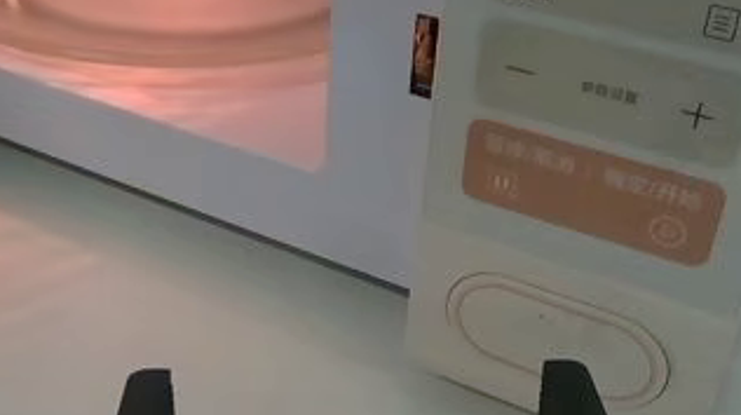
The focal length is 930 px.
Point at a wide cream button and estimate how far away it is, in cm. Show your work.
Position in the image: (570, 331)
Edges: (447, 297), (666, 380)
Span in the image = sqrt((666 - 447)**2 + (380 - 297)**2) = 234 px
True span ~ 5.9 cm
Distance = focal length * true span / span in the image = 930 * 5.9 / 234 = 23.4 cm
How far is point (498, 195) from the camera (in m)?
0.230
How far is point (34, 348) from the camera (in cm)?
28.9
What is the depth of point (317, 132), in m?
0.311
